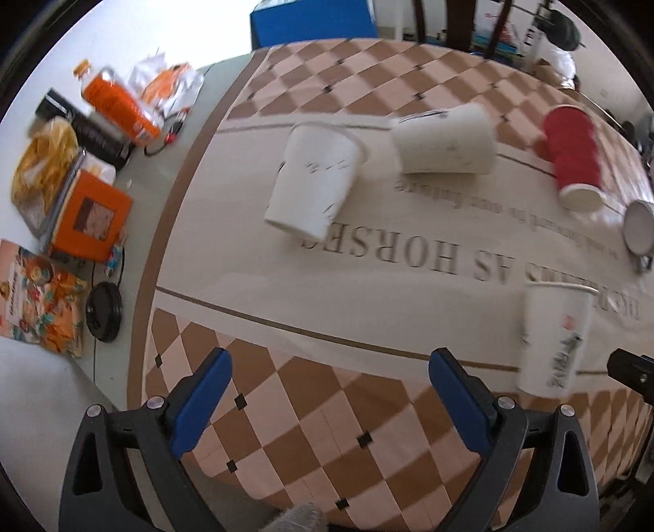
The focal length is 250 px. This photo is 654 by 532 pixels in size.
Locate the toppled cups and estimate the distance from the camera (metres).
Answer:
(313, 182), 0.181 metres

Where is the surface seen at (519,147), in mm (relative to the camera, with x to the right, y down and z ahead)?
(239, -164, 214)

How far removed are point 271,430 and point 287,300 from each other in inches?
5.04

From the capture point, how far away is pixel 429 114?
0.174 meters

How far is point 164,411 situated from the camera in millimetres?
64

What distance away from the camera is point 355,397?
19.9 cm

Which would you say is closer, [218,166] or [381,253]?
[381,253]

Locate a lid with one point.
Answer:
(104, 311)

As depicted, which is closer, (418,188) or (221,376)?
(221,376)

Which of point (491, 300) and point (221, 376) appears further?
point (491, 300)

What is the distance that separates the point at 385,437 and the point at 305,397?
81mm

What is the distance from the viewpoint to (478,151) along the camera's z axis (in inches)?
6.61

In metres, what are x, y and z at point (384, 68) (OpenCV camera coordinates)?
(0.083, -0.311, 0.271)

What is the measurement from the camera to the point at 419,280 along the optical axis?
0.688ft

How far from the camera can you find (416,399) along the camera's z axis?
190 millimetres

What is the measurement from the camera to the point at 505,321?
18.7cm

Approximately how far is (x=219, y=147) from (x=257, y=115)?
0.070 metres

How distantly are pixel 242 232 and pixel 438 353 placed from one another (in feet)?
0.717

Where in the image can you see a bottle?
(117, 102)

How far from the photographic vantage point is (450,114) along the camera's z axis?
0.166 meters
